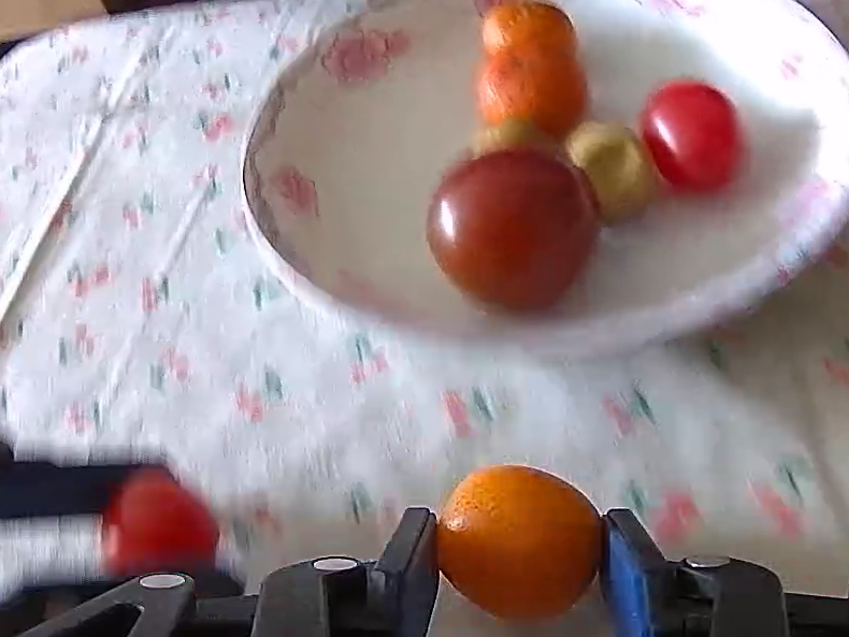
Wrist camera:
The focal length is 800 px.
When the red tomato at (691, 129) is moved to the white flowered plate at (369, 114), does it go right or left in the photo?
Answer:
Left
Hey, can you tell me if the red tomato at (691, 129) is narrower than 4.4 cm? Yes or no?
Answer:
Yes
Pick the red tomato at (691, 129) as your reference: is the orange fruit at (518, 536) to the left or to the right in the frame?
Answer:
Left
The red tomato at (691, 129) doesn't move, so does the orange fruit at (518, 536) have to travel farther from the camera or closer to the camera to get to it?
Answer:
Farther
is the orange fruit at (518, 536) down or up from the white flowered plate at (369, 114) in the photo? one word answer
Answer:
Down
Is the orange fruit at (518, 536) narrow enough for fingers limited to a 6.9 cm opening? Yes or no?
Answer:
Yes
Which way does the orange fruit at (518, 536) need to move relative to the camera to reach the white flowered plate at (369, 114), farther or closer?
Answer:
Farther
